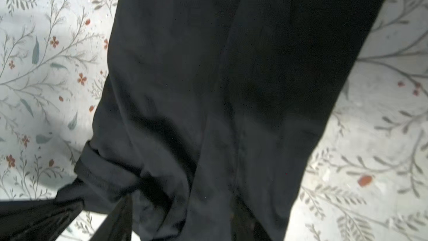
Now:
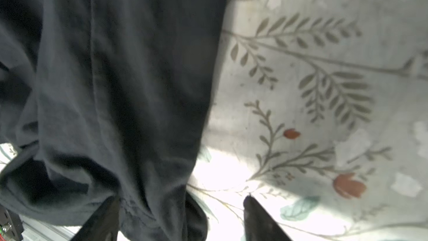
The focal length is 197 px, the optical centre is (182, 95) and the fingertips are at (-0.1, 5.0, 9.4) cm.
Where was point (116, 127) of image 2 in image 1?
[233, 235]
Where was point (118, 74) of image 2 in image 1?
[244, 198]
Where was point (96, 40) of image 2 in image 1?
[237, 180]
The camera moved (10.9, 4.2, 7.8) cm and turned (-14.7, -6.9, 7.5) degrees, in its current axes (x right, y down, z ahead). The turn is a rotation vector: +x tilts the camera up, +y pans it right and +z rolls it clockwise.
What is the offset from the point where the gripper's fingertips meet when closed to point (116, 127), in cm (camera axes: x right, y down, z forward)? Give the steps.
Same point in image 1: (233, 235)
Lens distortion: small
Without the rotation = (233, 235) rotated by (14.7, 6.9, -7.5) degrees = (264, 165)
Parallax in x = 264 − 116 = 148 px
Pixels from centre = 264 − 182 = 82 px
Depth = (focal length × move right − pixels from centre × move ahead) / parallax = (197 × 10.9 − 82 × 7.8) / 148 = (2147.3 − 639.6) / 148 = 1507.7 / 148 = 10.2 cm
Right of the camera ≈ -3.4 cm
Down from the camera ≈ 1.5 cm
From the fingertips = (right, down, depth) − fingertips = (-3.4, 1.5, 10.2) − (-0.1, 5.0, 9.4) = (-3.3, -3.5, 0.8) cm
If I closed now, would that point be between the fingertips? no
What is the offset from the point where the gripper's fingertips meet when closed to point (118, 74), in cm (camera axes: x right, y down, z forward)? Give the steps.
Same point in image 1: (244, 198)
Lens distortion: small
Without the rotation = (244, 198) rotated by (14.7, 6.9, -7.5) degrees = (274, 134)
Parallax in x = 274 − 118 = 156 px
Pixels from centre = 274 − 182 = 92 px
Depth = (focal length × move right − pixels from centre × move ahead) / parallax = (197 × 10.9 − 92 × 7.8) / 156 = (2147.3 − 717.6) / 156 = 1429.7 / 156 = 9.2 cm
Right of the camera = (x − centre x) × depth / focal length = (118 − 182) × 9.2 / 197 = -3.0 cm
Down from the camera = (y − centre y) × depth / focal length = (74 − 95) × 9.2 / 197 = -1.0 cm
From the fingertips = (right, down, depth) − fingertips = (-3.0, -1.0, 9.2) − (-0.1, 5.0, 9.4) = (-2.9, -6.0, -0.2) cm
If I closed now, would that point be between the fingertips? no
